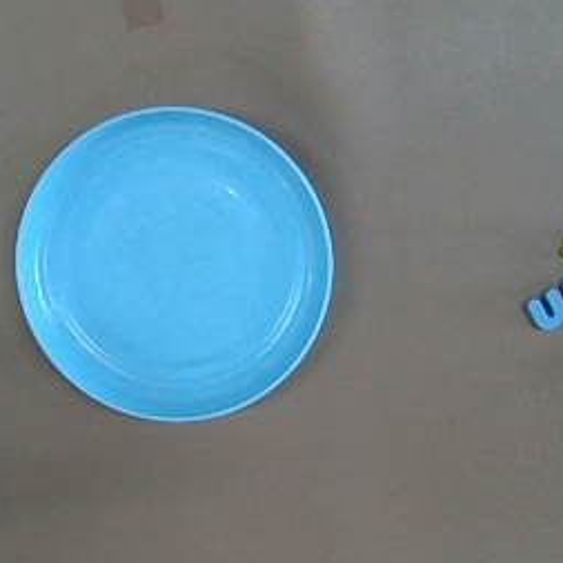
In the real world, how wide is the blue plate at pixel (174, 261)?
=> It measures about 0.198 meters.
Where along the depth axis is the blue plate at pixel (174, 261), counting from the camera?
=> The camera is 0.557 meters from the blue plate at pixel (174, 261).
